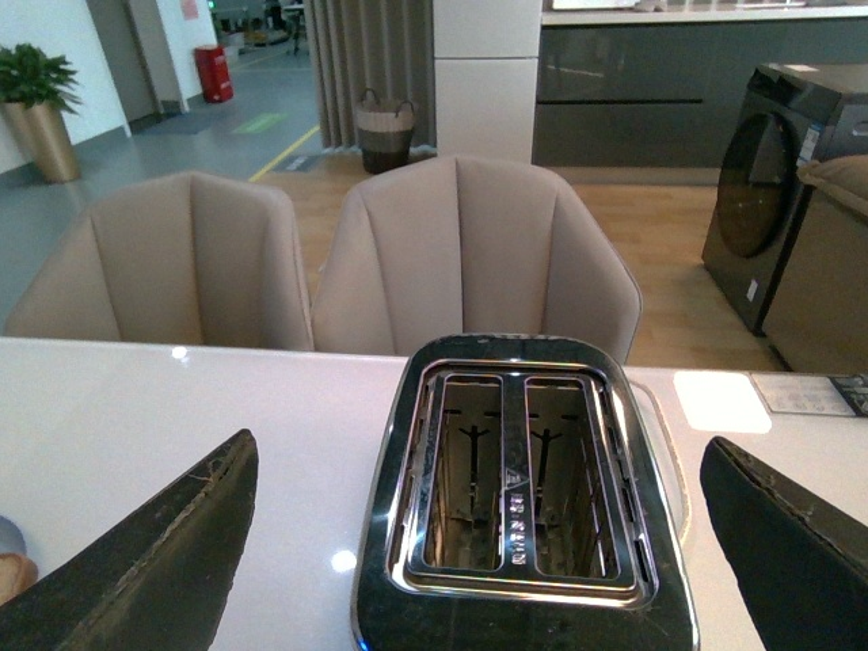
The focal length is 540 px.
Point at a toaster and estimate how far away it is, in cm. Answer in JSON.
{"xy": [393, 543], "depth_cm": 25.7}
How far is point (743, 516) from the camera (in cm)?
8.7
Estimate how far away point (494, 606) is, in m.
0.23
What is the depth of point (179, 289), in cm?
87.1
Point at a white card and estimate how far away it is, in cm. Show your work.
Pixel: (720, 399)
Edge pixels: (680, 402), (761, 402)
Span in pixels = 761 − 680 = 81 px
True span ≈ 9.6 cm
Depth = focal length × true span / span in pixels = 540 × 9.6 / 81 = 64.0 cm
